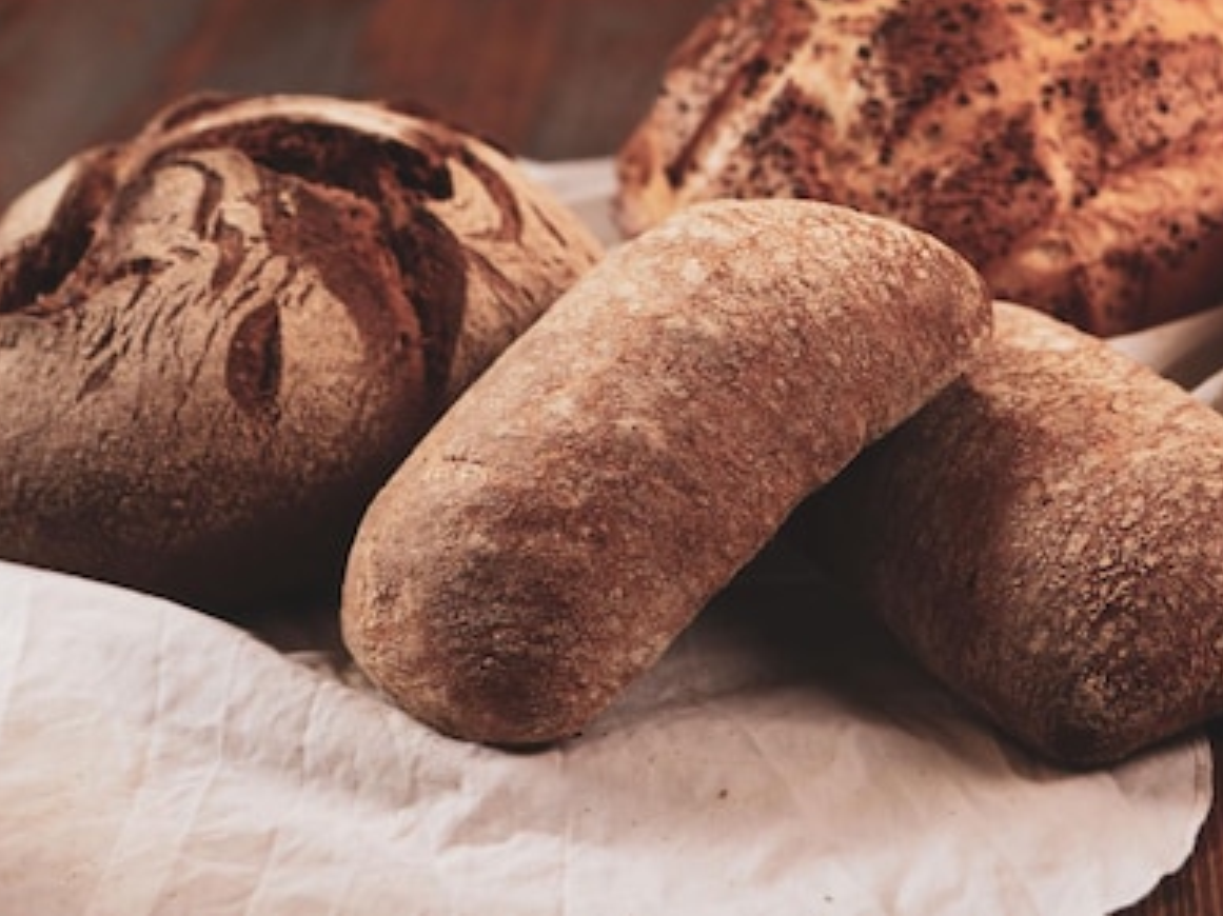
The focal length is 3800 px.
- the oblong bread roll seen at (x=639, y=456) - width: 2.9 in
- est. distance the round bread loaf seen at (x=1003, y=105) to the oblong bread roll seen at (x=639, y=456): 8.1 in
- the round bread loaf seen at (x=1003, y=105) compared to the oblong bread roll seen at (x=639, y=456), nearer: the oblong bread roll
